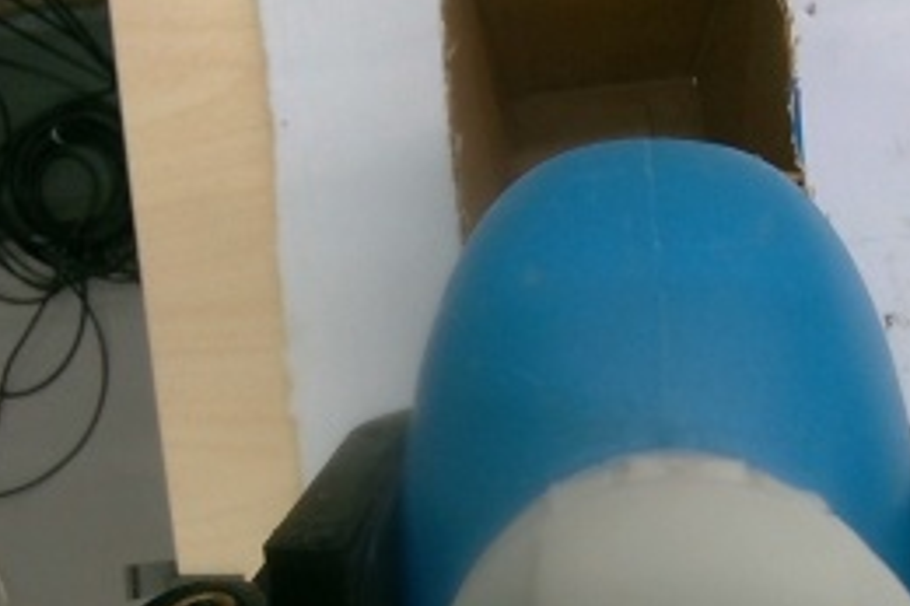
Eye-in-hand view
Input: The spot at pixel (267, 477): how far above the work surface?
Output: It's 0.0 cm up.
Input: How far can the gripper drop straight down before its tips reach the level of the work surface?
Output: I'd estimate 28.3 cm.
